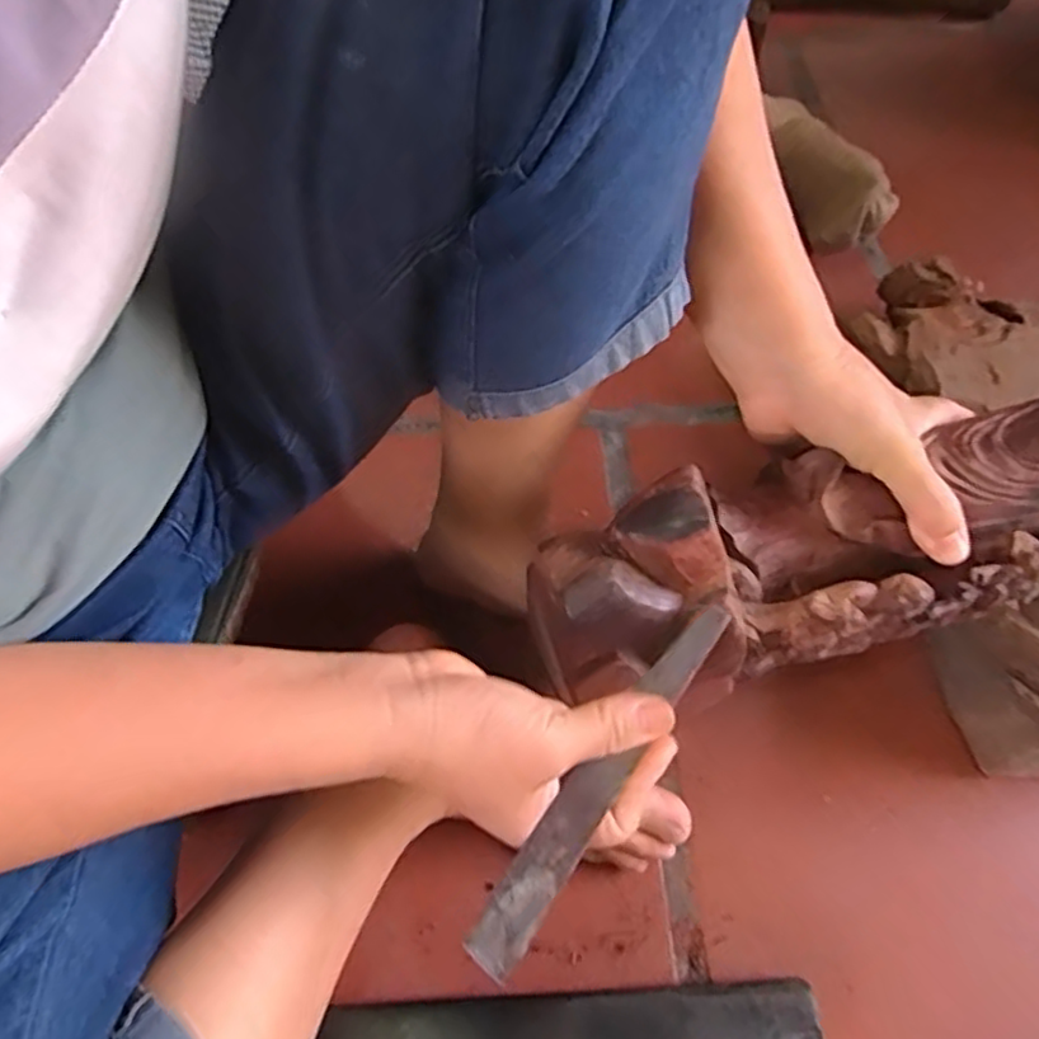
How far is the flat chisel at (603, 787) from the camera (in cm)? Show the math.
Edge pixels: (705, 605), (481, 969)
Physical size ≈ 17.5 cm
Size in the image = √((705 - 481)² + (969 - 605)²) = 427 px
Focal length ≈ 780 px
Distance from the camera = focal length × physical size / size in the image = 780 × 17.5 / 427 = 32.0 cm
